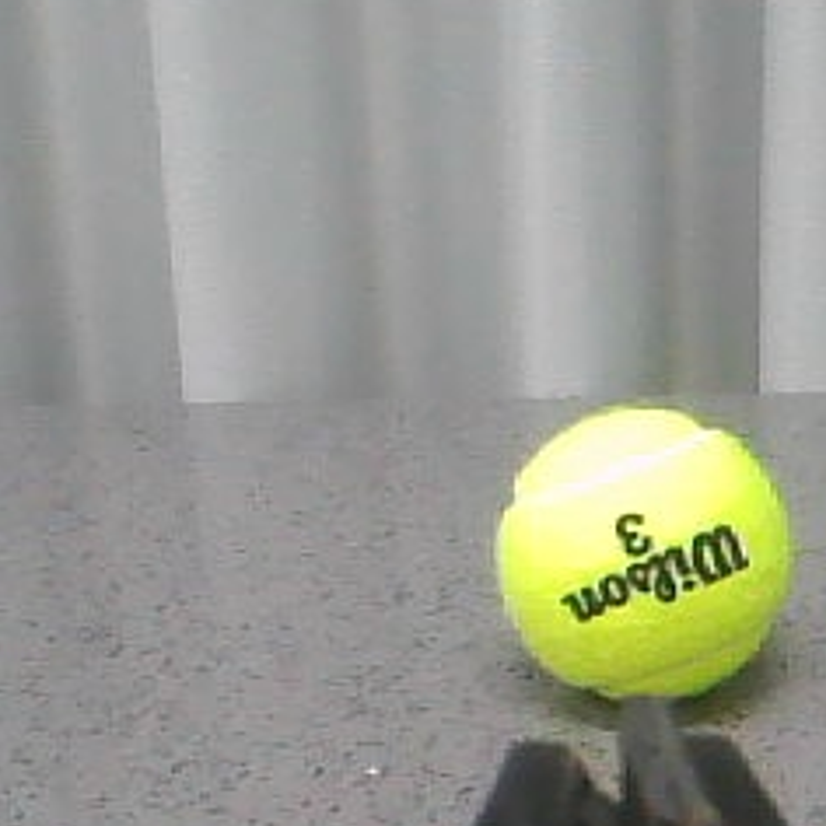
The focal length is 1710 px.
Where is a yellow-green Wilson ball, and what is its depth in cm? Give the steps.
Position in the image: (642, 551)
Edge pixels: (498, 553), (796, 553)
Size in the image = 796 - 498 = 298 px
Actual size ≈ 6.8 cm
Depth = focal length · actual size / size in the image = 1710 · 6.8 / 298 = 39.0 cm
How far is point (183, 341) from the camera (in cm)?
67.8
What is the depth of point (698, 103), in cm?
66.9
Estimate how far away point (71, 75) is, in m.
0.673
